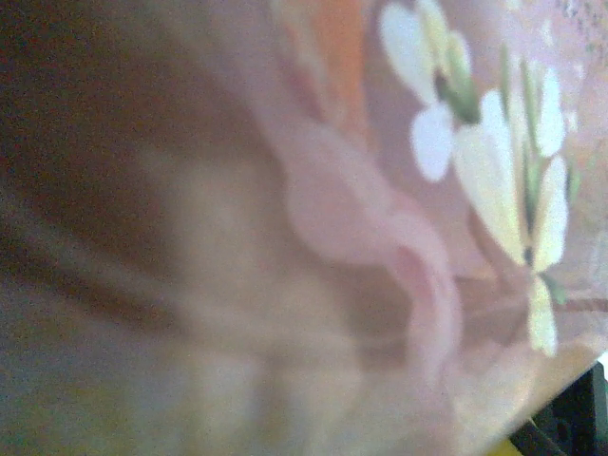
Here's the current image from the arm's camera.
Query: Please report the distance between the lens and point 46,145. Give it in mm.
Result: 69 mm
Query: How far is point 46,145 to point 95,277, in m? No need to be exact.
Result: 0.03 m
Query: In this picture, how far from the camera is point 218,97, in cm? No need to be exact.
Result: 9 cm
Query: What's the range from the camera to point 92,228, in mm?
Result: 73 mm
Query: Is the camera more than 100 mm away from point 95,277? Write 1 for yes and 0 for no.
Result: 0
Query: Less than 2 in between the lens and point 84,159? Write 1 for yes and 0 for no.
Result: 0
